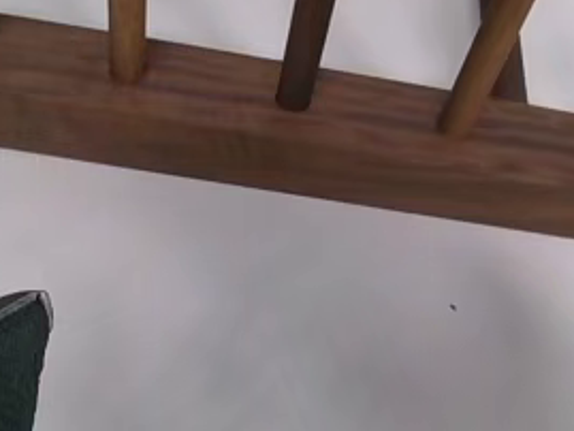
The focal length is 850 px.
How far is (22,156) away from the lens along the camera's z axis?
0.191 metres

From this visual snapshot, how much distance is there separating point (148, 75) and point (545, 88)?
0.106 metres

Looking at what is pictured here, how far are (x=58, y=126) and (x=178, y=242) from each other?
3.7 cm

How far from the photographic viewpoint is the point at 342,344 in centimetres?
17.4

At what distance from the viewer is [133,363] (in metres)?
0.164

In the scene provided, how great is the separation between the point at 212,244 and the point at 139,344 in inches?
1.14

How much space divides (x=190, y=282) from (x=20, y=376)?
0.285 feet

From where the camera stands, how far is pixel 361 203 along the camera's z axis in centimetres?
19.6

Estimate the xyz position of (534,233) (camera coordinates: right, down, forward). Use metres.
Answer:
(0.058, 0.004, 0.199)

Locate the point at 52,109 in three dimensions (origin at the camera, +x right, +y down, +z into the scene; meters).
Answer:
(-0.051, -0.023, 0.183)

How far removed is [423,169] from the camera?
0.622 ft

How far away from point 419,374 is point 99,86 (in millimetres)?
92

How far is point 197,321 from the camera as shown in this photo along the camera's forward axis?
17.2cm

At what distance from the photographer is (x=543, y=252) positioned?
19.5 centimetres

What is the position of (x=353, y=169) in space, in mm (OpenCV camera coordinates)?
(15, -10, 190)

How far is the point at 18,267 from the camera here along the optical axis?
174 millimetres

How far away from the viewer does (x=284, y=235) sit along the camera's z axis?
188mm

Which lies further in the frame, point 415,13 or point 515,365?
point 415,13

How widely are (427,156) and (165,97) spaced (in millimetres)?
59
